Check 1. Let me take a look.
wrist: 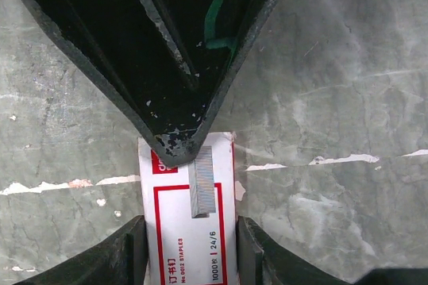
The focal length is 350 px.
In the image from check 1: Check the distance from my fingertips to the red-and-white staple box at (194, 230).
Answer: 1.1 centimetres.
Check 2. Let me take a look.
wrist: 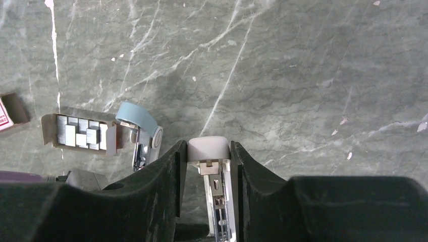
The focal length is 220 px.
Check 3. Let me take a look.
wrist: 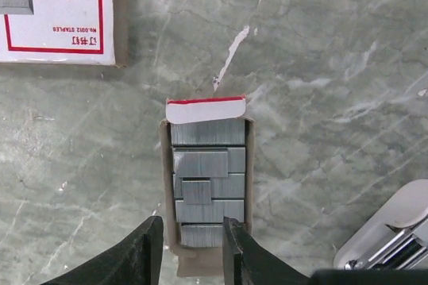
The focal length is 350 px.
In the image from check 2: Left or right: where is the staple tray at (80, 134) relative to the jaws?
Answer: Left.
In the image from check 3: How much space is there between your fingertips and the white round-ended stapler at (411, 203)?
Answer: 10.0 centimetres.
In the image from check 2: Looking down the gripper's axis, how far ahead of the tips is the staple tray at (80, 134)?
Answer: 6.8 centimetres.
